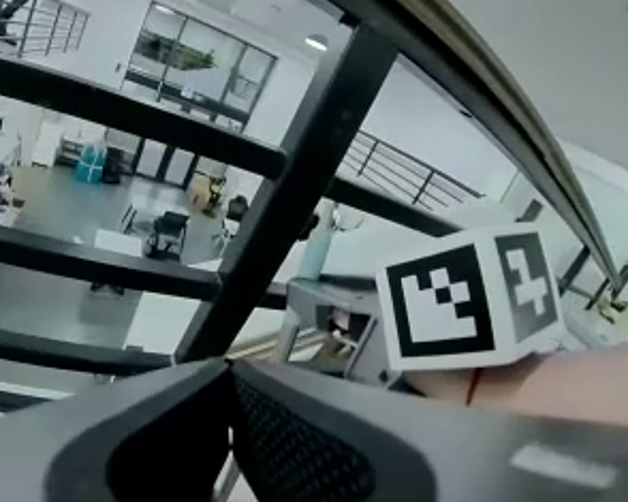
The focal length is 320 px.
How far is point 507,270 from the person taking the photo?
158 mm

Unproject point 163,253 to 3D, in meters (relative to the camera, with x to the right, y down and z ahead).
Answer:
(-2.442, 0.083, 4.915)

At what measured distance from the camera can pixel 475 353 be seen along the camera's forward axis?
15.8cm

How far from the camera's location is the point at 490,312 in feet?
0.512

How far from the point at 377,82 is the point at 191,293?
1.052 ft

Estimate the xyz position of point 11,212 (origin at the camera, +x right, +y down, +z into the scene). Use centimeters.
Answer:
(-425.8, -42.8, 328.1)

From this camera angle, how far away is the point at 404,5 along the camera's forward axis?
0.262 m

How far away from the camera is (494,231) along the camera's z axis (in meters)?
0.162

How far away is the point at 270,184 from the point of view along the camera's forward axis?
1.109 feet

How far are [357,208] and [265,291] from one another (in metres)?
0.159

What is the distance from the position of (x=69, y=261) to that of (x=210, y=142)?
0.642 feet

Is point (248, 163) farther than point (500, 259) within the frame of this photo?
Yes

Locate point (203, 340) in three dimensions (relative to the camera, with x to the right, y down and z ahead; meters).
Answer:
(-0.148, 0.130, 0.432)

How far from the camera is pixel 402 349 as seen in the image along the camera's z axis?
7.01 inches

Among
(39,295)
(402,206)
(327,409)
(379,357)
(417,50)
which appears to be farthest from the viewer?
(39,295)

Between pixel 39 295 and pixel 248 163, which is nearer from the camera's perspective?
pixel 248 163

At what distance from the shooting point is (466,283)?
162 mm

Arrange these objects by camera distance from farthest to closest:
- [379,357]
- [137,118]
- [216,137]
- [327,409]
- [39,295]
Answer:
[39,295], [216,137], [137,118], [379,357], [327,409]

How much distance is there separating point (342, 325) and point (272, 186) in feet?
0.552

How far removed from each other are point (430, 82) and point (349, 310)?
0.299 meters

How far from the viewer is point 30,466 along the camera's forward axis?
0.144ft

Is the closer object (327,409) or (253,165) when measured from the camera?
(327,409)

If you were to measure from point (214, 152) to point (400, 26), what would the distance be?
222 millimetres
